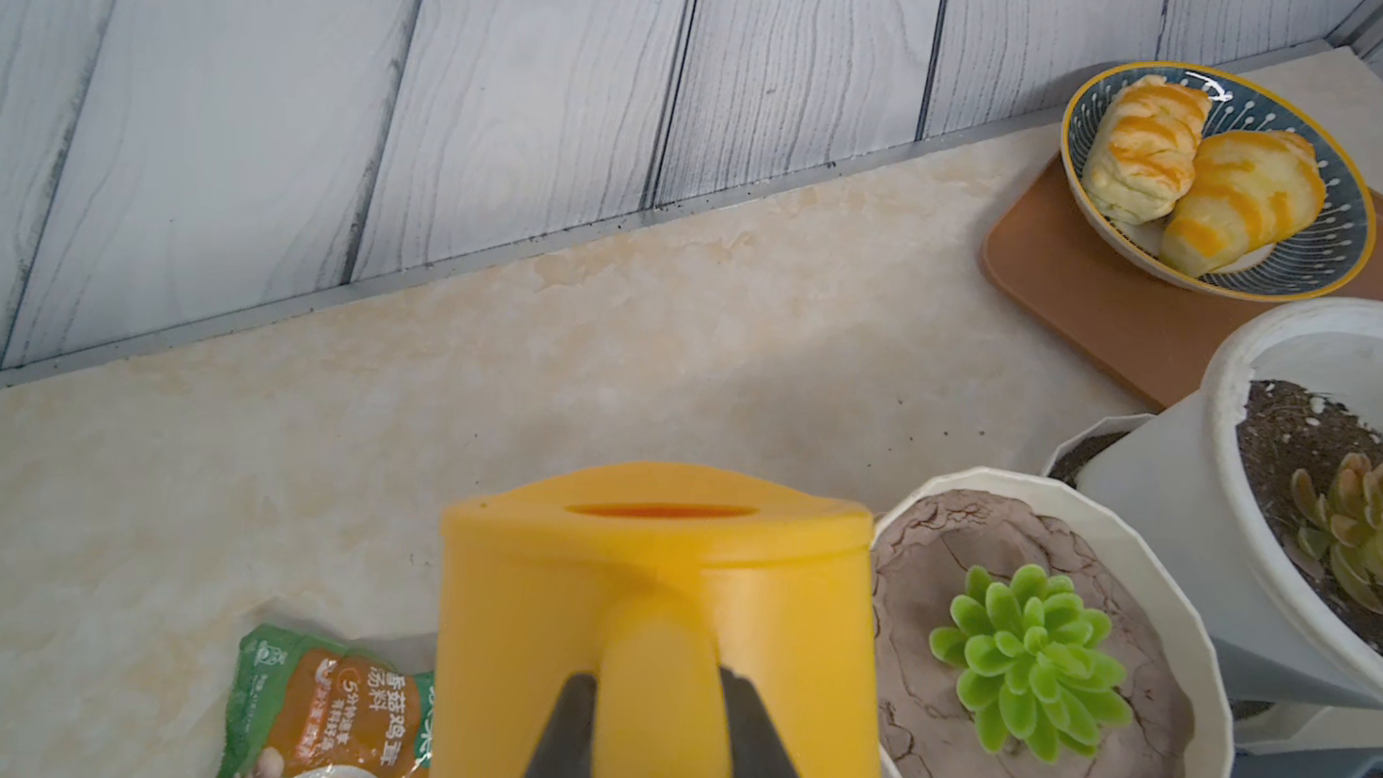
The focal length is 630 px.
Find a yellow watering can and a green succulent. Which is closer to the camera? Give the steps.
Yellow watering can: at (670, 718), depth: about 6.5 cm
Green succulent: at (1034, 687), depth: about 22.6 cm
Depths: 6.5 < 22.6
Closer: yellow watering can
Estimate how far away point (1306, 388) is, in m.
0.307
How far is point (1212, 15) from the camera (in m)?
0.499
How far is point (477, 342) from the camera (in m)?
0.431
